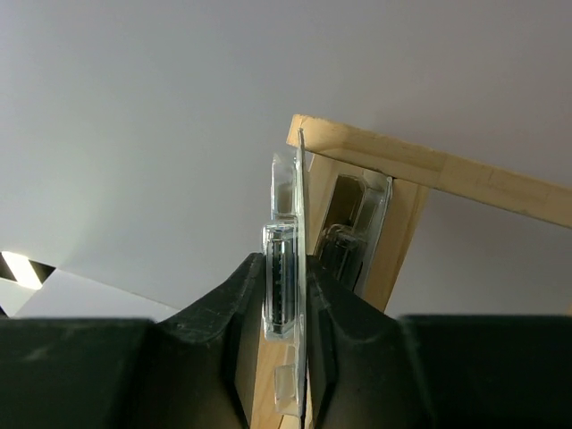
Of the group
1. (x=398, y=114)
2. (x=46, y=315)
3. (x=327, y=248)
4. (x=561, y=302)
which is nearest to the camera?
(x=327, y=248)

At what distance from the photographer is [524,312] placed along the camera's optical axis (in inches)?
17.39

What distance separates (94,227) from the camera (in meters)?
0.58

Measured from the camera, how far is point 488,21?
0.27 meters

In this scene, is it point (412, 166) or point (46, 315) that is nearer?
point (412, 166)

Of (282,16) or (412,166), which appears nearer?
(412,166)

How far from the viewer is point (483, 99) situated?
30.4 cm

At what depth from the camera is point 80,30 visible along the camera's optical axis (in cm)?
36.5

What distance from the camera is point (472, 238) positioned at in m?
0.40

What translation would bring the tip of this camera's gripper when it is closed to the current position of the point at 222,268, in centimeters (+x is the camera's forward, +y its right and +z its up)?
(41.1, -9.4, -6.9)

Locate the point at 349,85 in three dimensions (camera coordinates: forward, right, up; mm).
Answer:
(327, 60, 119)

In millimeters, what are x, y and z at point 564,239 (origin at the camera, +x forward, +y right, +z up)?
(364, 293, -27)

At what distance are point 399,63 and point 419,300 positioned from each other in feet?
1.07

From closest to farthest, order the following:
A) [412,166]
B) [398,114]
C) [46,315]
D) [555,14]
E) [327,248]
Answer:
[412,166] → [327,248] → [555,14] → [398,114] → [46,315]

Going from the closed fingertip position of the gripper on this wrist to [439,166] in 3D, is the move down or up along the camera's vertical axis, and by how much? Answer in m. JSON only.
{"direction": "up", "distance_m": 0.037}

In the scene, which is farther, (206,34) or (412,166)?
(206,34)

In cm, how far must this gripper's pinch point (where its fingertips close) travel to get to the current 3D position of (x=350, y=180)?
12.3

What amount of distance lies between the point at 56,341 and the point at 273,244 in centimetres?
10.9

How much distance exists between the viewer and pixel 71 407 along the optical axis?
0.108 ft

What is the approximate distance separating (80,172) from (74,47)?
0.18 m

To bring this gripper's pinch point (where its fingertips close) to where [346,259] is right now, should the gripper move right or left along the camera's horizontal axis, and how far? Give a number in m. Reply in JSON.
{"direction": "right", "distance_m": 0.034}

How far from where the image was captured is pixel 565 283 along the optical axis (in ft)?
1.30

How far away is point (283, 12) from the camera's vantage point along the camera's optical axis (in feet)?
0.99

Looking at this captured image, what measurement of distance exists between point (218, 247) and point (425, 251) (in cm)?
29.0

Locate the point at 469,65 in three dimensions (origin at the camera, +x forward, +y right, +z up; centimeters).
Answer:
(28.9, 15.4, 12.3)

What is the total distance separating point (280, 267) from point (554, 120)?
301 mm

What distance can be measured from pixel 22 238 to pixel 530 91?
80.1 centimetres
